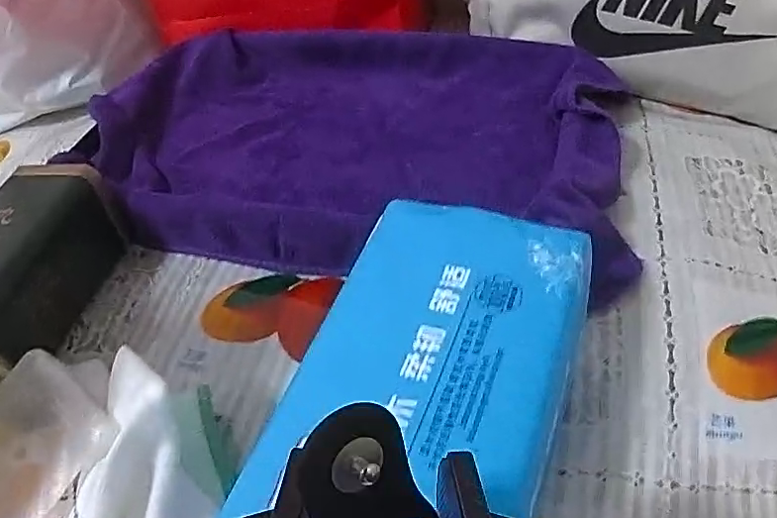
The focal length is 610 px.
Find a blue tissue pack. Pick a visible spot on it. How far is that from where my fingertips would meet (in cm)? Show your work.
Where the fingertips would meet: at (386, 481), depth ≈ 12.9 cm
Blue tissue pack: at (453, 325), depth ≈ 20.5 cm
Ahead = object depth - fingertip depth = 20.5 - 12.9 = 7.6 cm
Right of the fingertips ≈ 2.3 cm
Down from the fingertips ≈ -3.3 cm
Total distance = √(ahead² + right² + down²) = √(7.6² + 2.3² + (-3.3)²) = 8.6 cm
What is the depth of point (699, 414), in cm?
23.0
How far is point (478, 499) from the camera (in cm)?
9.8
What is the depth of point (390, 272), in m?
0.228
